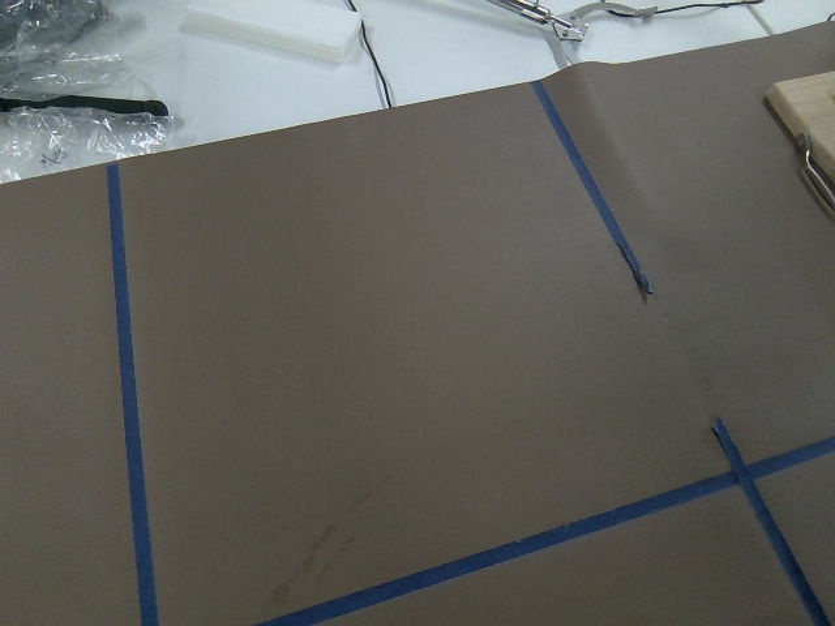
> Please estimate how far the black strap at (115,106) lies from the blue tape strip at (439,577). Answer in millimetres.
Estimated: 593 millimetres.
